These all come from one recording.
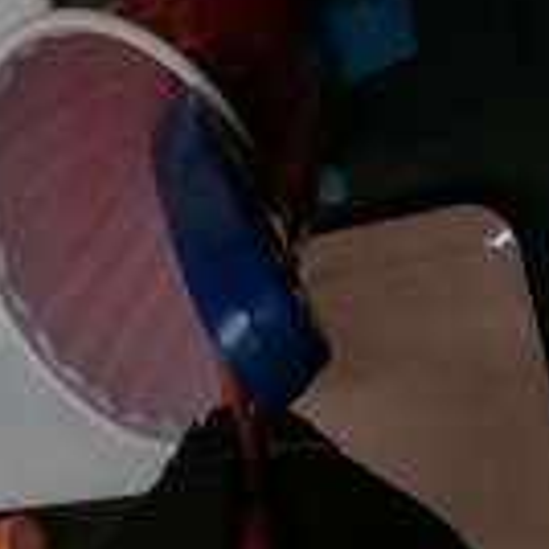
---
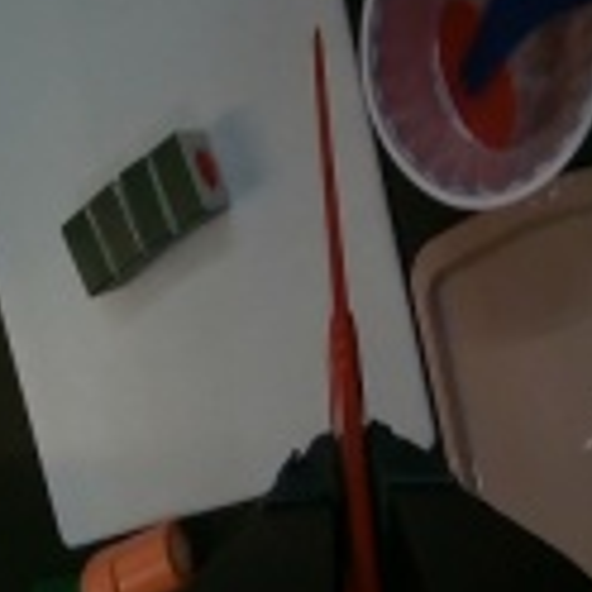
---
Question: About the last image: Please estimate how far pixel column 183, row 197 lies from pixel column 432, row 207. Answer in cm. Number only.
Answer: 14.3

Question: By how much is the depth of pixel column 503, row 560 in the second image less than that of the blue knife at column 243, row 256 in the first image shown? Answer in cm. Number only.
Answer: 2.5

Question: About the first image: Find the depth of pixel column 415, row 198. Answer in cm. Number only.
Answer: 26.4

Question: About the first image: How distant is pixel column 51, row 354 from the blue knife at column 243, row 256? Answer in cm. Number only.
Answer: 11.7

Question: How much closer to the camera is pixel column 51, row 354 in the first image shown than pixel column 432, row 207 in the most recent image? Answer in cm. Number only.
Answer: 22.6

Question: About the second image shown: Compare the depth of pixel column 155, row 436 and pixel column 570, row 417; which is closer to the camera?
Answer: pixel column 570, row 417

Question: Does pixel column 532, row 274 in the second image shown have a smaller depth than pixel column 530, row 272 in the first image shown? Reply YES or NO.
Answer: NO

